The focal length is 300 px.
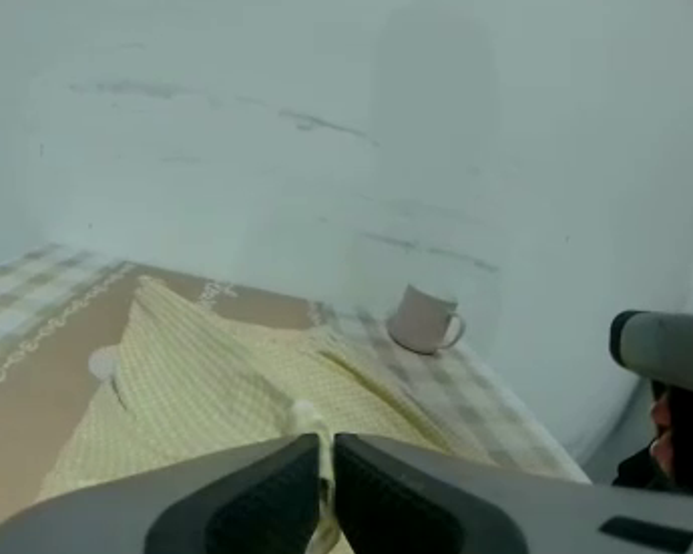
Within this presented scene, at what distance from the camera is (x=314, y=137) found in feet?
1.455

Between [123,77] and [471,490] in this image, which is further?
[123,77]

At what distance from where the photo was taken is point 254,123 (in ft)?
1.379

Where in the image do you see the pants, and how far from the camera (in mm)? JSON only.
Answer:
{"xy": [197, 376], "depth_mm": 232}

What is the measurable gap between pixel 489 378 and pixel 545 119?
19.29 inches

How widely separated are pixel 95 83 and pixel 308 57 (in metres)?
0.344

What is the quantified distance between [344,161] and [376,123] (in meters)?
0.080

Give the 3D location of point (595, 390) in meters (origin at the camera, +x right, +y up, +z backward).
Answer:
(0.808, -0.352, -0.799)

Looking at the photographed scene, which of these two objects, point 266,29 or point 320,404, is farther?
point 266,29

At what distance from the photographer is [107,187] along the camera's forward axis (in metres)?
0.399

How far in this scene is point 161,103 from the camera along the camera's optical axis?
0.382 meters

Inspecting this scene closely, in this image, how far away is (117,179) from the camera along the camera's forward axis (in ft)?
1.312

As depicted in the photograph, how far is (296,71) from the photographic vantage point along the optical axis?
1.338ft

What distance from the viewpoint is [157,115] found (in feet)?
1.265

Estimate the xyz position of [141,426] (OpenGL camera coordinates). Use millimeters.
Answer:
(-145, -107, -174)

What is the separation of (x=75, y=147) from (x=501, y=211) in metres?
0.755

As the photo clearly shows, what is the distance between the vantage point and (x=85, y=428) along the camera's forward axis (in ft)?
0.515
